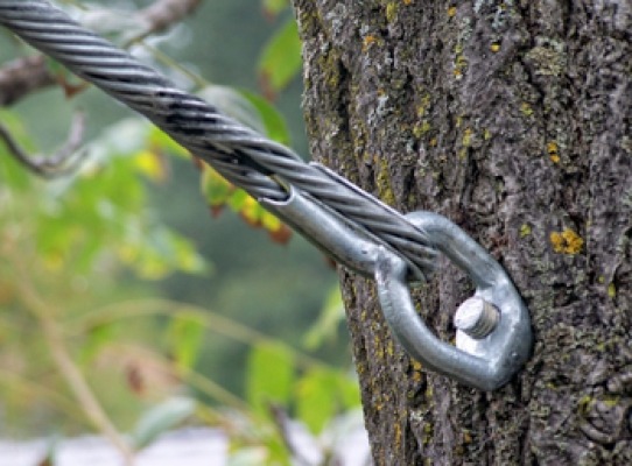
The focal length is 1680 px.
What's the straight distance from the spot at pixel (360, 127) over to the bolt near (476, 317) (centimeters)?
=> 12.7 cm.
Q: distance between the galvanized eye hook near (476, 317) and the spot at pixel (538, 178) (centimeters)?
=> 6.7 cm.
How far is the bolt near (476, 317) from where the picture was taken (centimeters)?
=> 70.8 cm.
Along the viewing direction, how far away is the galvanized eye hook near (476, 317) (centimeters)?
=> 70.8 cm.
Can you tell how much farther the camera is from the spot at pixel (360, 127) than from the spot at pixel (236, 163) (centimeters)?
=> 11.0 cm.
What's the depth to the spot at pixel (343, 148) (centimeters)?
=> 80.4 cm.
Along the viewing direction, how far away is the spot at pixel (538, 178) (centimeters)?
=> 72.4 cm.
